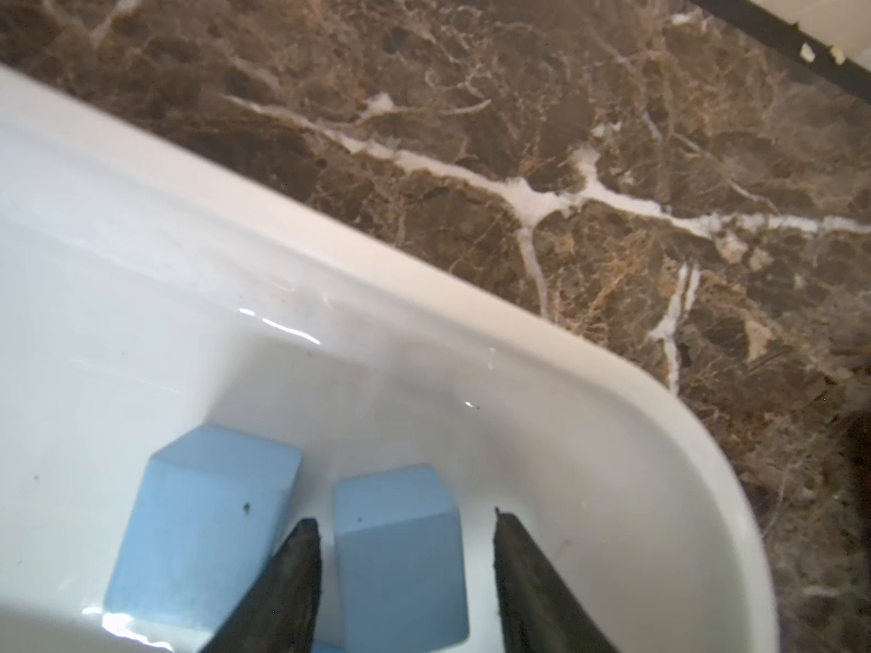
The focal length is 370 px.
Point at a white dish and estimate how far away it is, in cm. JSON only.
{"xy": [118, 297], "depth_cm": 10.1}
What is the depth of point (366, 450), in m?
0.112
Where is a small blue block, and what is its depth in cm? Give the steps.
Pixel: (205, 522)
Opposite edges: (133, 509), (272, 551)
Span in the image = sqrt((272 - 133)^2 + (551 - 509)^2) = 145 px
Physical span ≈ 3.0 cm
Depth = focal length * physical span / span in the image = 370 * 3.0 / 145 = 7.7 cm
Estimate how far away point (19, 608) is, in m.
0.096
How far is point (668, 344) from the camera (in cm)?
13.5
